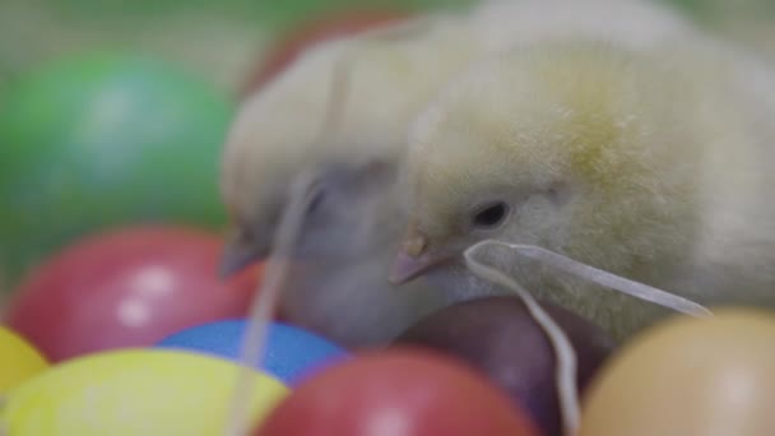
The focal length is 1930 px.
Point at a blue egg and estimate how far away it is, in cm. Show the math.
Pixel: (279, 348)
Endpoints: (162, 341), (346, 356)
Size in pixels = √((346 − 162)² + (356 − 341)²) = 185 px
Physical size ≈ 3.3 cm
Depth = focal length × physical size ÷ size in pixels = 1930 × 3.3 ÷ 185 = 34.4 cm
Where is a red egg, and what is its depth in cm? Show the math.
Pixel: (318, 36)
Endpoints: (246, 86), (404, 12)
Size in pixels = √((404 − 246)² + (86 − 12)²) = 174 px
Physical size ≈ 5.0 cm
Depth = focal length × physical size ÷ size in pixels = 1930 × 5.0 ÷ 174 = 55.5 cm
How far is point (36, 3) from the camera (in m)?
0.675
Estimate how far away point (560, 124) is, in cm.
34.0
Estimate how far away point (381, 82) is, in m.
0.406
